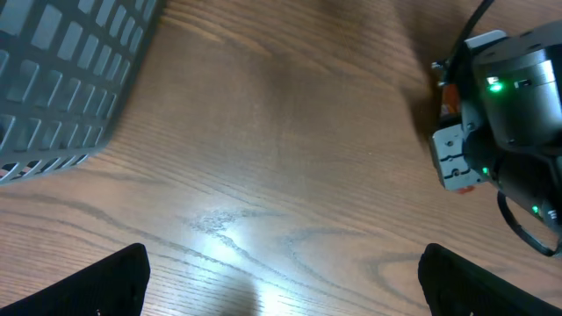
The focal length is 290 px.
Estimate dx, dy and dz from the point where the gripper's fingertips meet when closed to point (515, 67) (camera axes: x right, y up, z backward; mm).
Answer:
(128, 84, -59)

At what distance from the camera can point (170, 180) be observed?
34.4 cm

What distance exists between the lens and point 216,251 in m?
0.349

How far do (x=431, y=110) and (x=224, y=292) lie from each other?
0.347 meters

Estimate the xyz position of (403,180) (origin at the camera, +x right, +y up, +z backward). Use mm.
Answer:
(153, -27, -361)

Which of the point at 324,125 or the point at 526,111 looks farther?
the point at 324,125

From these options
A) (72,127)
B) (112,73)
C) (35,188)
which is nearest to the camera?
(72,127)

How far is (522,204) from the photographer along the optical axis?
0.617ft

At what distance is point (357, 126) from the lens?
0.356m

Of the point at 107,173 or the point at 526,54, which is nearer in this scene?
the point at 526,54

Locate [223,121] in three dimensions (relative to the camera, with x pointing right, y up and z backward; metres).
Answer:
(-0.072, 0.045, -0.346)

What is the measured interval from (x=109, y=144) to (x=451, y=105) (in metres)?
0.381

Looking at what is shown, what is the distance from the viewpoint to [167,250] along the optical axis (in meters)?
0.346

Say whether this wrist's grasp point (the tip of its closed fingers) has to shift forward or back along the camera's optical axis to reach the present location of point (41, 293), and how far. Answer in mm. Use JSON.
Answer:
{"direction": "back", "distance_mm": 33}

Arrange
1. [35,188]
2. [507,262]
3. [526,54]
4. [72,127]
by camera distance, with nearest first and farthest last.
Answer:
1. [526,54]
2. [72,127]
3. [35,188]
4. [507,262]

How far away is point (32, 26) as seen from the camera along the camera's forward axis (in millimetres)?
160

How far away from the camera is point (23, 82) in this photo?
6.66 inches

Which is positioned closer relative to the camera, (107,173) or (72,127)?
(72,127)

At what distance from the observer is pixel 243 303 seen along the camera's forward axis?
13.88 inches

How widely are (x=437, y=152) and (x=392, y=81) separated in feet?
0.404

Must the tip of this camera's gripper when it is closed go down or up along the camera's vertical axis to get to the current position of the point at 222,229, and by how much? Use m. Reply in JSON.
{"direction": "down", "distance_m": 0.053}

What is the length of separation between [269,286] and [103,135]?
0.863 feet

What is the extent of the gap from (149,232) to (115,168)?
0.284 ft

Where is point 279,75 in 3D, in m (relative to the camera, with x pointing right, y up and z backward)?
(-0.004, 0.102, -0.349)

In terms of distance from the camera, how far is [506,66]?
0.157m

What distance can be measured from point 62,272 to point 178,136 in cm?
21.5

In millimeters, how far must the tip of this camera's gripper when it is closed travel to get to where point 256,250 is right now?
271
